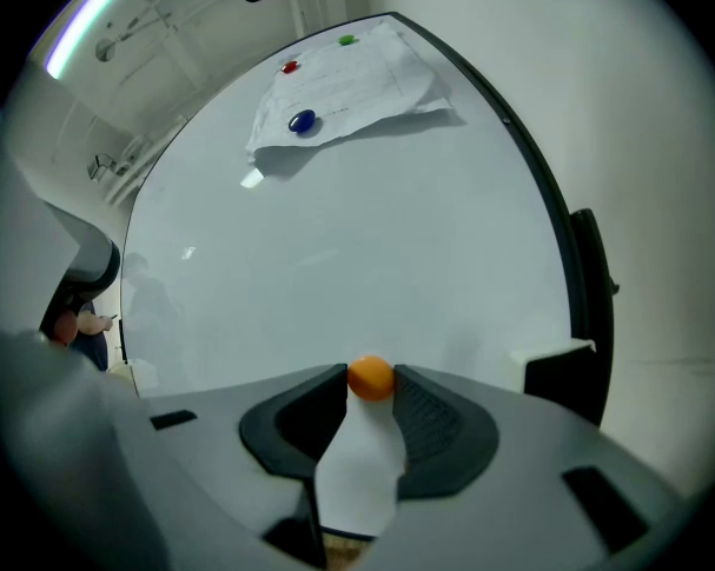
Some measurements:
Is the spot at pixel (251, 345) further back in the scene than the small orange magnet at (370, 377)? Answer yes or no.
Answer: Yes.
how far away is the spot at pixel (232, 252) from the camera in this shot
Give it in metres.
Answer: The spot at pixel (232, 252) sits about 0.152 m away.
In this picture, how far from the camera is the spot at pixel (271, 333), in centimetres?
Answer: The camera is 13.3 cm from the spot at pixel (271, 333).
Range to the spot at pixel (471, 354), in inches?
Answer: Approximately 3.6 in.
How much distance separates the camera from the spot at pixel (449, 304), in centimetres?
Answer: Roughly 9.7 cm.
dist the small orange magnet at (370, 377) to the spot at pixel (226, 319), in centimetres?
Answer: Somewhere around 14.3 cm.
